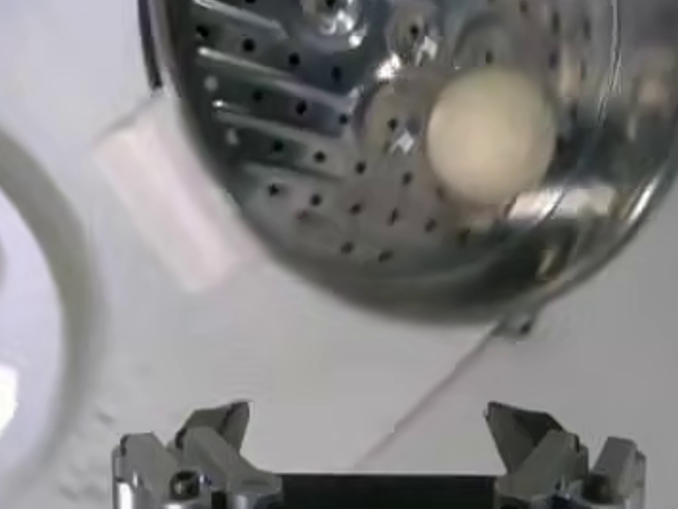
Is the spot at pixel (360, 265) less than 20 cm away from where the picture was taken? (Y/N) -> N
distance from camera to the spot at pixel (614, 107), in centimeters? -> 37.2 cm
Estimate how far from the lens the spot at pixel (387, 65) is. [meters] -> 0.354 m
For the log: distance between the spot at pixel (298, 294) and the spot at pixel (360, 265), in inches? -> 6.1 in
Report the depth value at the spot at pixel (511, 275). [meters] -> 0.356 m
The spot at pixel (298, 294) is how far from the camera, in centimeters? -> 51.6 cm
